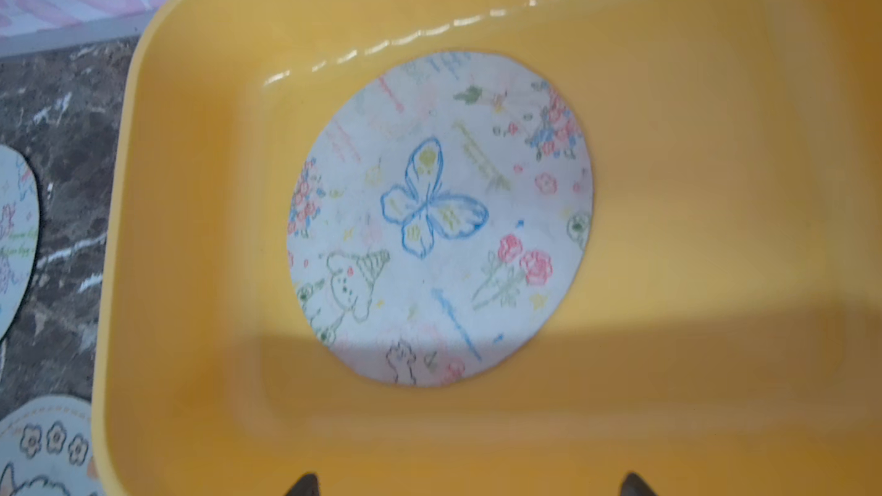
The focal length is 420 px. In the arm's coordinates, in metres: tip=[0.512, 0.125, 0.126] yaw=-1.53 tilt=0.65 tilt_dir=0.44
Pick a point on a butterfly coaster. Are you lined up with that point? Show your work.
Butterfly coaster: at (440, 216)
Spot straight below the gripper: (539, 360)
Gap right in the picture ≈ -0.048 m
Gap up in the picture ≈ 0.065 m
Picture right, in the arm's axes = (cos(yaw), sin(yaw)) = (cos(-1.53), sin(-1.53)) = (0.041, -0.999)
Picture up, in the arm's axes = (-sin(yaw), cos(yaw)) = (0.999, 0.041)
Move = gap right × picture right + gap up × picture up = -0.048 × (0.041, -0.999) + 0.065 × (0.999, 0.041) = (0.063, 0.051) m
New position = tip + move = (0.512, 0.125) + (0.063, 0.051) = (0.575, 0.176) m
Distance to move = √(0.063² + 0.051²) = 0.081 m
Lined up (within 0.02 m)? 0.081 ≥ 0.02, so no
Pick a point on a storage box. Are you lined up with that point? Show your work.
Storage box: at (116, 293)
Spot straight below the gripper: (539, 360)
Gap right in the picture ≈ -0.188 m
Gap up in the picture ≈ 0.029 m
Picture right, in the arm's axes = (cos(yaw), sin(yaw)) = (cos(-1.53), sin(-1.53)) = (0.041, -0.999)
Picture up, in the arm's axes = (-sin(yaw), cos(yaw)) = (0.999, 0.041)
Move = gap right × picture right + gap up × picture up = -0.188 × (0.041, -0.999) + 0.029 × (0.999, 0.041) = (0.021, 0.189) m
New position = tip + move = (0.512, 0.125) + (0.021, 0.189) = (0.533, 0.314) m
Distance to move = √(0.021² + 0.189²) = 0.190 m
Lined up (within 0.02 m)? 0.190 ≥ 0.02, so no
